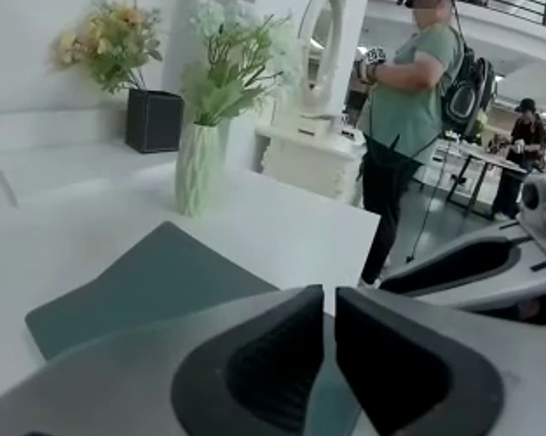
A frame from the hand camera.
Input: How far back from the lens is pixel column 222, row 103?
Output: In camera coordinates, pixel column 222, row 103 has a depth of 297mm.
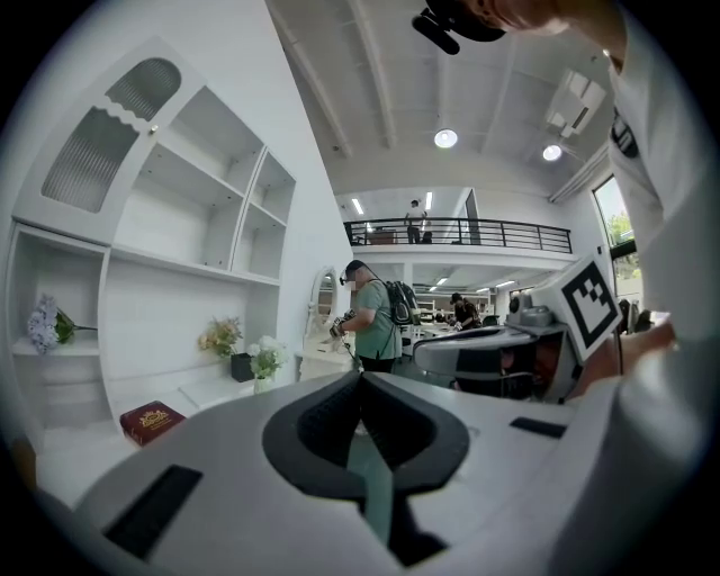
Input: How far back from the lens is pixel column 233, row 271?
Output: In camera coordinates, pixel column 233, row 271 has a depth of 569mm.
